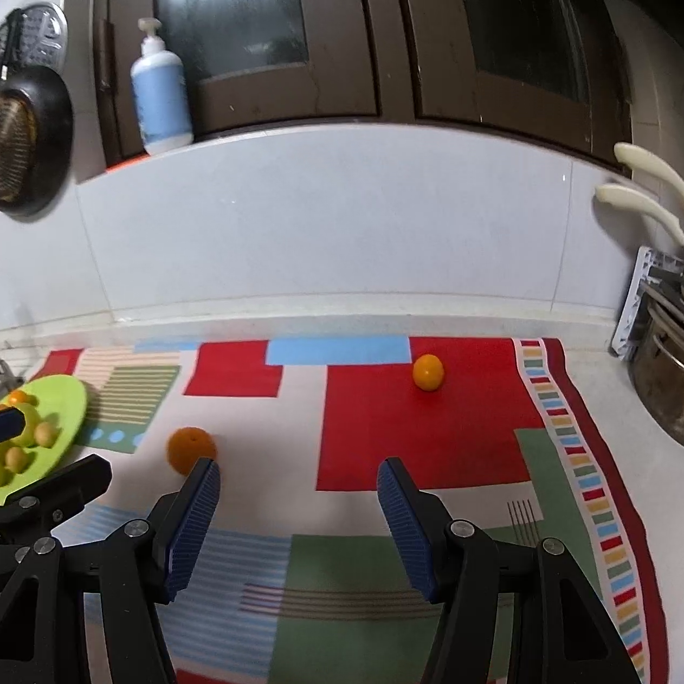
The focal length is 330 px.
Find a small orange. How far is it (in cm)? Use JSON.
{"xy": [427, 372], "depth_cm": 29.6}
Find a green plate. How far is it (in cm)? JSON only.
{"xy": [69, 399], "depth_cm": 33.2}
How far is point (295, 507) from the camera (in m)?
0.228
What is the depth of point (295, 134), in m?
0.263
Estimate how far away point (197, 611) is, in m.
0.165
